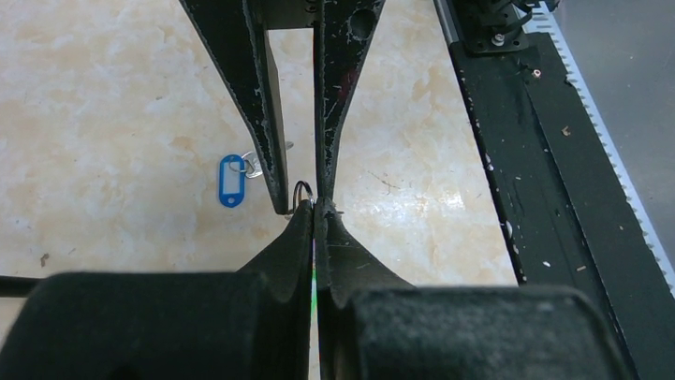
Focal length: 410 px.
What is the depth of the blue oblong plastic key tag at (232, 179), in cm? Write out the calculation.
True span: about 4.8 cm
Opposite edges: (231, 207), (233, 155)
Span in pixels = sqrt((233 - 231)^2 + (207 - 155)^2) = 52 px
Depth = focal length * true span / span in pixels = 410 * 4.8 / 52 = 37.8 cm
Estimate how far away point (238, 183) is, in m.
0.356
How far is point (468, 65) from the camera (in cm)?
42.7
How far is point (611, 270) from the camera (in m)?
0.330
